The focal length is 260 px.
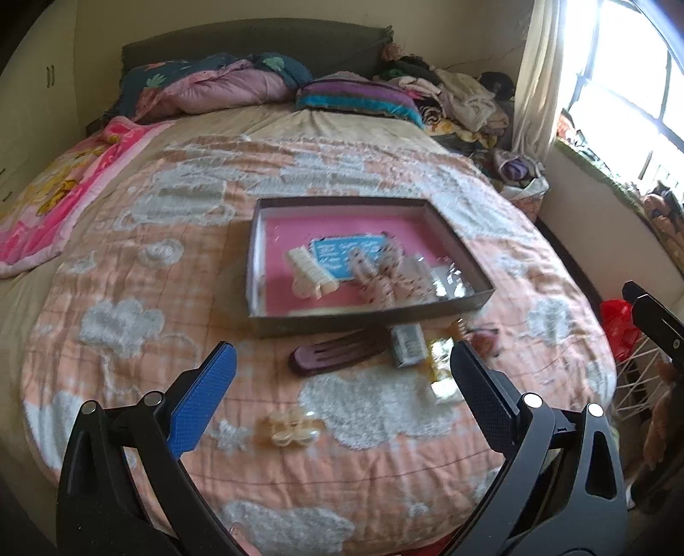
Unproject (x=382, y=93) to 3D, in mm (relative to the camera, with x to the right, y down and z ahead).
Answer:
(196, -859, 1039)

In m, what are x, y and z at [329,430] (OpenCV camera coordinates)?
(-0.011, 0.146, 0.212)

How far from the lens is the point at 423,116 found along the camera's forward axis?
138.2 cm

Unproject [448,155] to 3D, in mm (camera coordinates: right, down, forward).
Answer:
(342, -373, 736)

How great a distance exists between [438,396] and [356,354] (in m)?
0.102

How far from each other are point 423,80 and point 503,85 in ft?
2.517

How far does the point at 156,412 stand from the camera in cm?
5.6

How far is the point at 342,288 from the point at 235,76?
49.26 inches

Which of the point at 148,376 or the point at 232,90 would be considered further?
the point at 232,90

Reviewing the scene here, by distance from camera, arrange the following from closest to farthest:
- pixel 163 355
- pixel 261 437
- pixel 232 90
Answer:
pixel 261 437
pixel 163 355
pixel 232 90

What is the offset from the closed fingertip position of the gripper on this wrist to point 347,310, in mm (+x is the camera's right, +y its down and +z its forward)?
(8, 9, 173)

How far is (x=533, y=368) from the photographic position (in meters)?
0.273

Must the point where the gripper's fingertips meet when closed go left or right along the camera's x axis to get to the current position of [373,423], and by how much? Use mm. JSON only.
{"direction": "right", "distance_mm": 31}

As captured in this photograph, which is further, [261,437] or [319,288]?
[319,288]

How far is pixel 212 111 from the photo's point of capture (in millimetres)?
992

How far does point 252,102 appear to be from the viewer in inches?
41.13

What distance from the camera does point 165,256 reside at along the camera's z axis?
322 millimetres

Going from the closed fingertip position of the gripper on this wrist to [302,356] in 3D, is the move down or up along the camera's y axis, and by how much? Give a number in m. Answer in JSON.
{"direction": "down", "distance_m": 0.044}

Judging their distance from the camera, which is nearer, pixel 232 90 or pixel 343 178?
pixel 343 178

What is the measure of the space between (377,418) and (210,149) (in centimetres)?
70.6

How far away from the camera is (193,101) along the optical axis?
0.890m

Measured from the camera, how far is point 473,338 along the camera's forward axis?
0.924ft

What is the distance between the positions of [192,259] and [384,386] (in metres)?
0.295

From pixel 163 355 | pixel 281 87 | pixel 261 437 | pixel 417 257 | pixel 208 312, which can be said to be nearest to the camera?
pixel 261 437

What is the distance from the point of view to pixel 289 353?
25.8 centimetres

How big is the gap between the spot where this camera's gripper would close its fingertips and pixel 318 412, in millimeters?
135

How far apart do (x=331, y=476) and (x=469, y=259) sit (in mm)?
333
